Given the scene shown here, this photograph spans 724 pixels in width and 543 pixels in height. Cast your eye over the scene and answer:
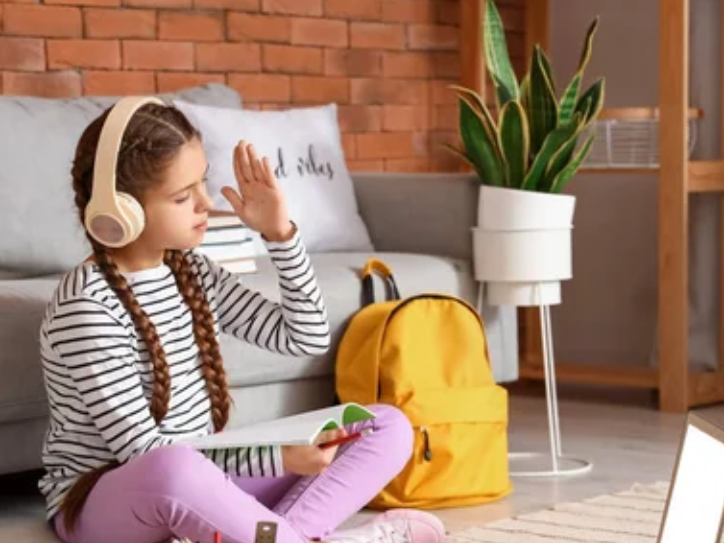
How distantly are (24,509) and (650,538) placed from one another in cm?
119

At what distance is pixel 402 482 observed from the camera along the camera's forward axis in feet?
10.4

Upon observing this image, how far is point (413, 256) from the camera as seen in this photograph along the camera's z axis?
3.74 metres

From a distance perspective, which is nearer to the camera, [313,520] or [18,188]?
[313,520]

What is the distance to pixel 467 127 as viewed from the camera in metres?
3.71

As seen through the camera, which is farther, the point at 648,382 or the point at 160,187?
the point at 648,382

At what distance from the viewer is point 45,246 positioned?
337cm

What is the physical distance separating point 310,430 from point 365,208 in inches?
68.4

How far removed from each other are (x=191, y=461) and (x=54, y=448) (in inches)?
10.6

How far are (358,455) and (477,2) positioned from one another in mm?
2317

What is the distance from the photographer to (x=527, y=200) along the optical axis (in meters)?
3.57

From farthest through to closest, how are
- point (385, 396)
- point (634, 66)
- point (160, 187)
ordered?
point (634, 66), point (385, 396), point (160, 187)

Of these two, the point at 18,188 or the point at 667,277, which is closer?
the point at 18,188

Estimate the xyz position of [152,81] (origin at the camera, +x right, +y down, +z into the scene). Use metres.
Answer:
(-0.49, -0.45, 4.16)

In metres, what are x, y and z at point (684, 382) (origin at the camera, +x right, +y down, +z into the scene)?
(0.81, 0.28, 4.36)

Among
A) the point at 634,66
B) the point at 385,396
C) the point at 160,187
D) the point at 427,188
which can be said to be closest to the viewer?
the point at 160,187

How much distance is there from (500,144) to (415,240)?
368 millimetres

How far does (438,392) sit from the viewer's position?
3.21 metres

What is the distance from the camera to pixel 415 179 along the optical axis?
397 cm

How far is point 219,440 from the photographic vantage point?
240cm

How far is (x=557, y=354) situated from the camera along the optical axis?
510cm

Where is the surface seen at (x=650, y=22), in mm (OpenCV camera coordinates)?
(802, -695, 4877)

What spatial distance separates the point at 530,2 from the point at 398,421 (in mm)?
2512
